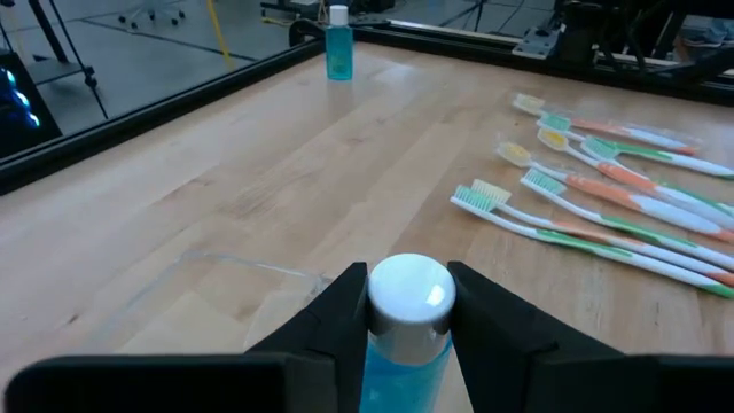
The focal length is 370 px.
(1) Tell me the distance from the viewpoint to the point at (282,132). Tell me briefly.
Solution: That's 0.393 m.
(2) Tell me the distance from the viewpoint to the point at (141,254). Tell me briefly.
Solution: That's 0.253 m.
(3) Tell me the distance from the viewpoint to the point at (671,69). Tell me briefly.
Solution: That's 0.483 m.
(4) Tell me the distance from the viewpoint to the point at (591,69). Tell me briefly.
Solution: That's 0.513 m.
(5) Tell me the distance from the viewpoint to the point at (88,193). Tell me briefly.
Solution: That's 0.306 m.
(6) Tell me the distance from the viewpoint to the point at (712,176). Tell me briefly.
Solution: That's 0.338 m.
